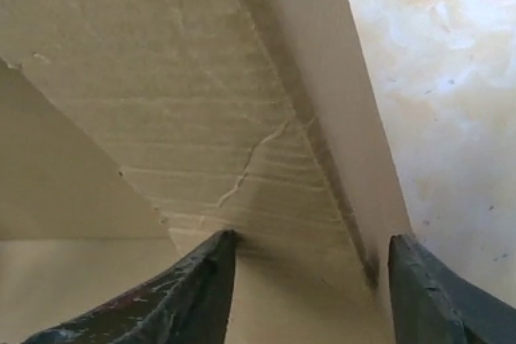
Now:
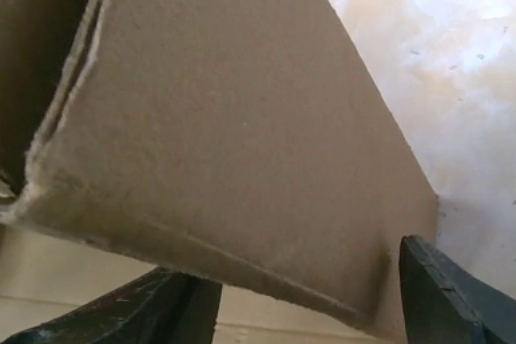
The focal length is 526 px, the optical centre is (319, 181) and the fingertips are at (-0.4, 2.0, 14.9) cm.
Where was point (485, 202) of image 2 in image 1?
[465, 209]
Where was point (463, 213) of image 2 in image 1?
[445, 220]
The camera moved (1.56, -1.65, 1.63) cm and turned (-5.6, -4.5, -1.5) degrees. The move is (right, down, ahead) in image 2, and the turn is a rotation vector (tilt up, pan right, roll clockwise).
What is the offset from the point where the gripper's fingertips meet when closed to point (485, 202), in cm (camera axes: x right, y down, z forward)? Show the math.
In image 1: (465, 209)
Lens distortion: small
Without the rotation = (465, 209) rotated by (5.6, 4.5, 1.5) degrees = (510, 162)
Disparity in y = 162 - 202 = -40 px
Pixels from centre = 162 - 181 = -19 px
Depth = (focal length * move down - pixels from centre * move ahead) / disparity = (526 * (-1.65) - (-19) * 1.63) / (-40) = (-867.9 - (-30.97)) / (-40) = -836.93 / (-40) = 20.9 cm
Right of the camera = (x - centre x) * depth / focal length = (485 - 319) * 20.9 / 526 = 6.6 cm
Down from the camera = (y - centre y) * depth / focal length = (202 - 181) * 20.9 / 526 = 0.8 cm
From the fingertips = (right, down, depth) - fingertips = (6.6, 0.8, 20.9) - (-0.4, 2.0, 14.9) = (7.0, -1.2, 6.0) cm
Would the fingertips close on that exact spot? no
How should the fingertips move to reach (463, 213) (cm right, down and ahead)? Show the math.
In image 1: (445, 220)
Lens distortion: small
Without the rotation = (445, 220) rotated by (5.6, 4.5, 1.5) degrees = (489, 173)
Disparity in y = 173 - 213 = -40 px
Pixels from centre = 173 - 181 = -8 px
Depth = (focal length * move down - pixels from centre * move ahead) / disparity = (526 * (-1.65) - (-8) * 1.63) / (-40) = (-867.9 - (-13.04)) / (-40) = -854.86 / (-40) = 21.4 cm
Right of the camera = (x - centre x) * depth / focal length = (463 - 319) * 21.4 / 526 = 5.9 cm
Down from the camera = (y - centre y) * depth / focal length = (213 - 181) * 21.4 / 526 = 1.3 cm
From the fingertips = (right, down, depth) - fingertips = (5.9, 1.3, 21.4) - (-0.4, 2.0, 14.9) = (6.3, -0.7, 6.5) cm
Would the fingertips close on that exact spot? no
